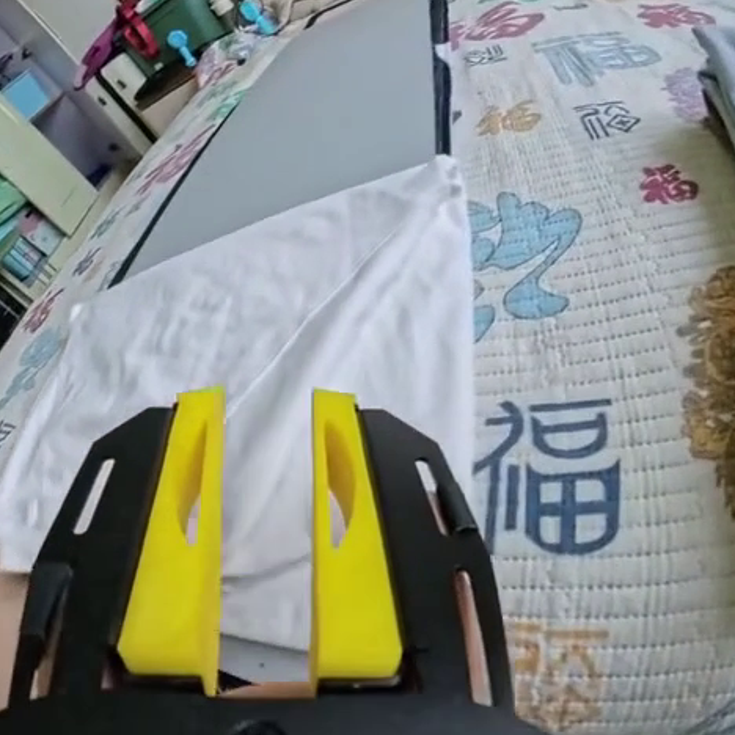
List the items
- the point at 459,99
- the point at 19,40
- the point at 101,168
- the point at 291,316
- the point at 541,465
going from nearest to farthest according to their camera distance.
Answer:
the point at 541,465
the point at 291,316
the point at 459,99
the point at 19,40
the point at 101,168

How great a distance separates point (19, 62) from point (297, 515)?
13.693ft

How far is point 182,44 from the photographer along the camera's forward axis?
2.050m

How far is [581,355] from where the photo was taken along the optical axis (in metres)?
0.321

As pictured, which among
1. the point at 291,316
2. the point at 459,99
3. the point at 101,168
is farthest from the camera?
the point at 101,168

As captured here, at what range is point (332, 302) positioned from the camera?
0.385 metres

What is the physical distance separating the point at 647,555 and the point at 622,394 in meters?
0.108

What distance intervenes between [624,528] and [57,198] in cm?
369.3

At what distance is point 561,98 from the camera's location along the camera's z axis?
51.1 cm

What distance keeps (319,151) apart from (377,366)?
448 mm

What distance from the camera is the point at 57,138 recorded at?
9.238 ft

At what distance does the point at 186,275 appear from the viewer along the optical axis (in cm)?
52.2

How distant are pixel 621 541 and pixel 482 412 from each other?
0.130 metres

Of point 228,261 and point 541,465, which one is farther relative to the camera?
point 228,261

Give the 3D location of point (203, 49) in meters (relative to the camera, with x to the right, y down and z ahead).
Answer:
(-0.826, -1.860, 2.103)

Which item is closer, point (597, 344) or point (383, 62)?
point (597, 344)

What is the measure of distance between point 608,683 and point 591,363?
20.9 centimetres

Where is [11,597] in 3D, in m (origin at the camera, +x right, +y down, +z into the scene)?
(-0.413, 0.277, 0.371)

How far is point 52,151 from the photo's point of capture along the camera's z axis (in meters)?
2.611

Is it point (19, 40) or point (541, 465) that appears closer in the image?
point (541, 465)

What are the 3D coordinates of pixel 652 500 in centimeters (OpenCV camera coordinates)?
(17.9, 7.5, 24.4)

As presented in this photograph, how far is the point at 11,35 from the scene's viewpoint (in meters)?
2.180

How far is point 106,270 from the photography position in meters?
0.816
